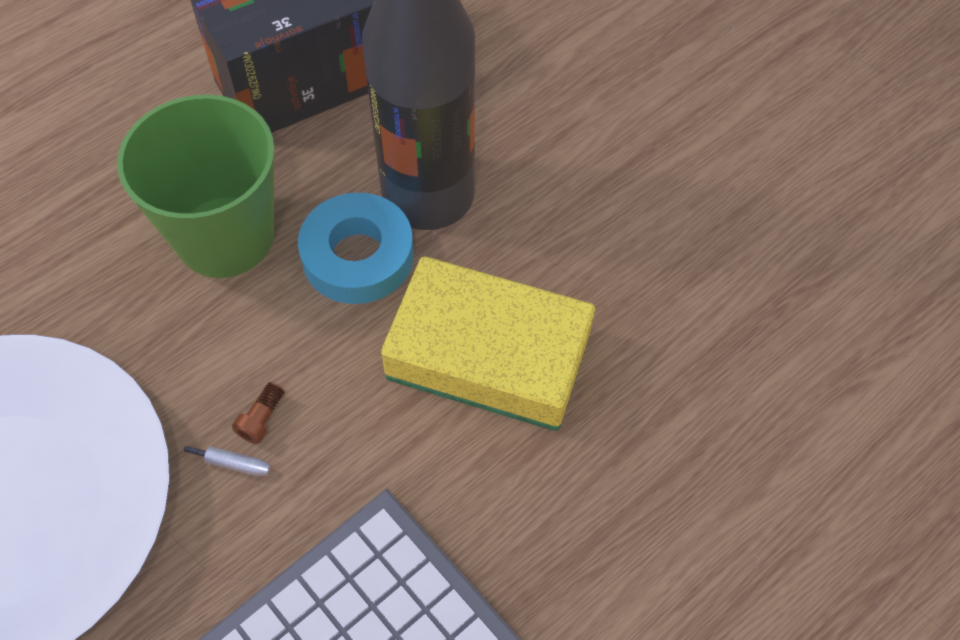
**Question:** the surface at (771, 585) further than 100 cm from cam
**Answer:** no

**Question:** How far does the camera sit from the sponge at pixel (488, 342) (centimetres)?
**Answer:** 60.0 cm

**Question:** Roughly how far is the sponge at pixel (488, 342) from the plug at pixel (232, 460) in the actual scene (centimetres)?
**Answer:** 15.5 cm

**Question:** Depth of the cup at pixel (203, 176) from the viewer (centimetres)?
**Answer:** 66.7 cm

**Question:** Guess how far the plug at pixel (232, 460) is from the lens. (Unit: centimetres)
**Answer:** 59.1 cm

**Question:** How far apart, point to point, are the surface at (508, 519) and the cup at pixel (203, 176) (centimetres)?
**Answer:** 28.3 cm

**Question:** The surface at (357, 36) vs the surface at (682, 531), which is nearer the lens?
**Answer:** the surface at (682, 531)

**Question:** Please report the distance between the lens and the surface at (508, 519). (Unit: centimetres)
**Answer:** 58.5 cm

